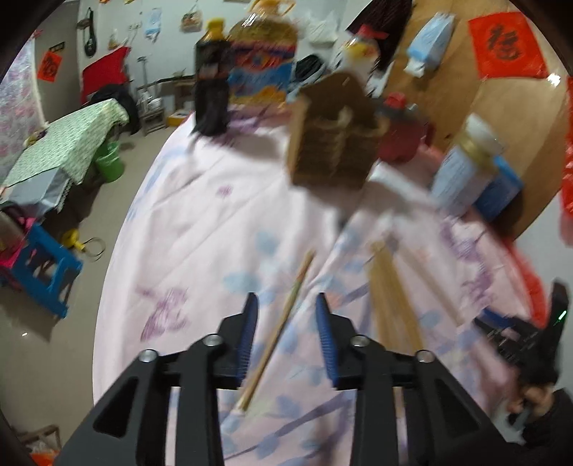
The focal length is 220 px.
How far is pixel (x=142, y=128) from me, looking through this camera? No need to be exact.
161 centimeters
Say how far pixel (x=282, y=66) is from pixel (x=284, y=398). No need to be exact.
59 centimeters
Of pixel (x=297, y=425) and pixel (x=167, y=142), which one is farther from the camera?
pixel (x=167, y=142)
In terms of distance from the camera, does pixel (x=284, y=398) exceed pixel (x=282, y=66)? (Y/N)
N
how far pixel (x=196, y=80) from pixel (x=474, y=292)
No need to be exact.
68 centimeters
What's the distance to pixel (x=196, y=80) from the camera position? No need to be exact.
32 centimeters
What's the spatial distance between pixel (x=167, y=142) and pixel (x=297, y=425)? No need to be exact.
55 centimeters
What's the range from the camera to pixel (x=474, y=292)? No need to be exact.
30 centimeters
